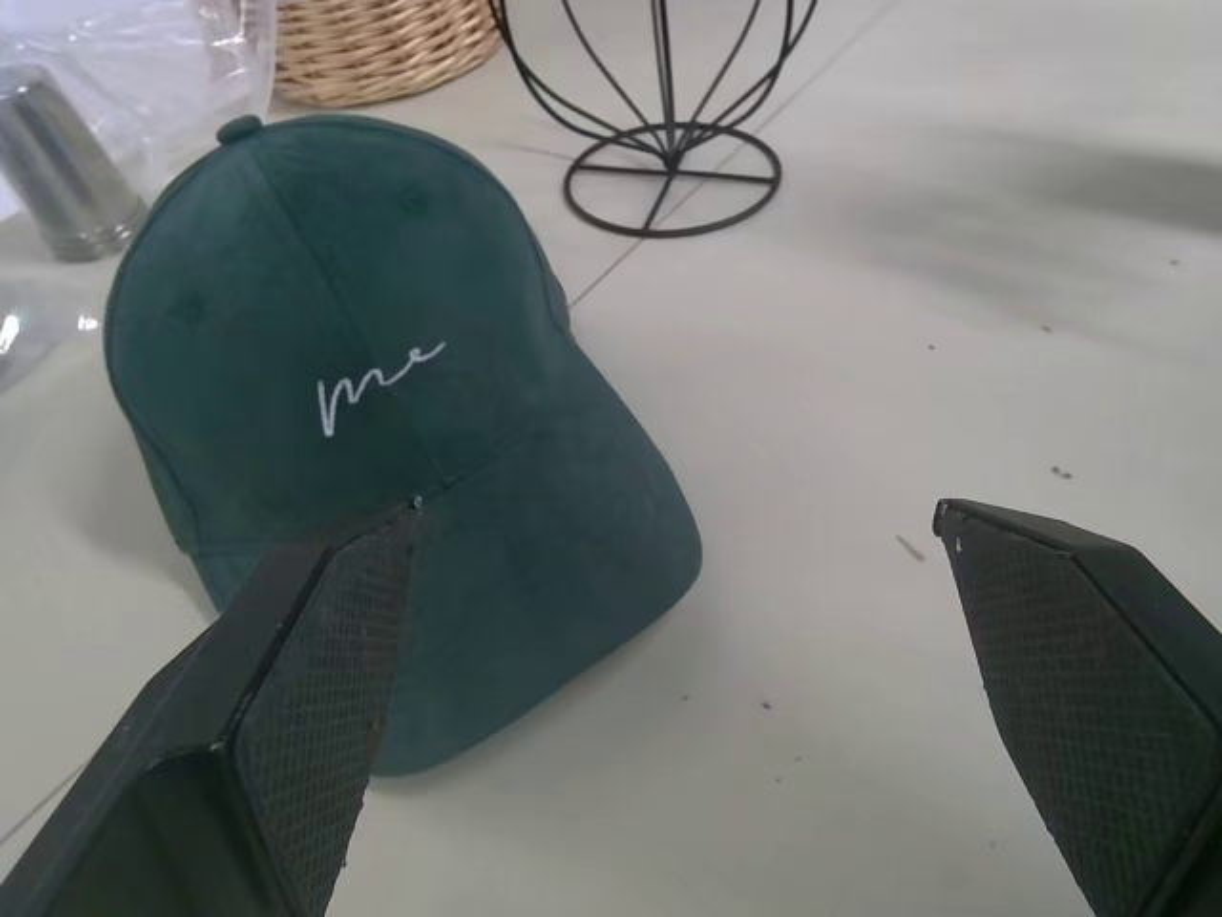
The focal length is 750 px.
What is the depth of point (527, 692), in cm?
20.3
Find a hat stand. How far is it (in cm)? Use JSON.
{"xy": [663, 144], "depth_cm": 41.6}
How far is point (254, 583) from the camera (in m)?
0.072
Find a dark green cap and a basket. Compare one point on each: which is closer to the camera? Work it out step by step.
Dark green cap: at (340, 342), depth ≈ 18.6 cm
Basket: at (346, 52), depth ≈ 49.5 cm
Comparison: 18.6 < 49.5
Closer: dark green cap
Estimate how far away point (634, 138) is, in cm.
42.5
